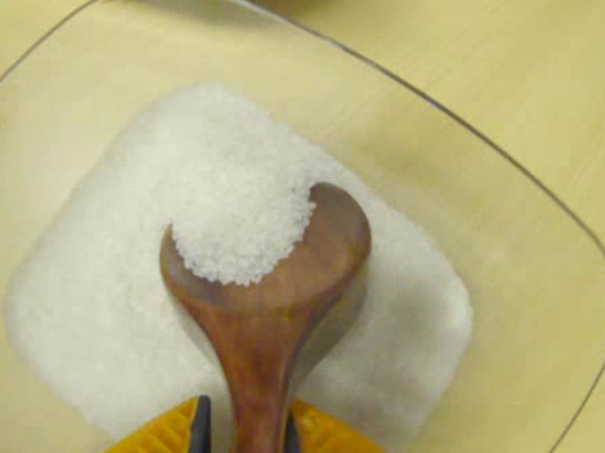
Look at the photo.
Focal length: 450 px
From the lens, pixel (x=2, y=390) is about 6.7 in away.
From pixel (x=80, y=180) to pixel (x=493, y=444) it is 11.0 in.
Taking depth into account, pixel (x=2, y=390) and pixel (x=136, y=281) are 4.3 in apart.
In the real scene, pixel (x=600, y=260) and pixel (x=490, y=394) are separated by 4.8 in, point to point.
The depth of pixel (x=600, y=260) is 9.2 in.
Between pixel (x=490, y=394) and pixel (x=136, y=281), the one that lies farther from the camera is pixel (x=490, y=394).
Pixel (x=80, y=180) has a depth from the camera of 7.7 in.
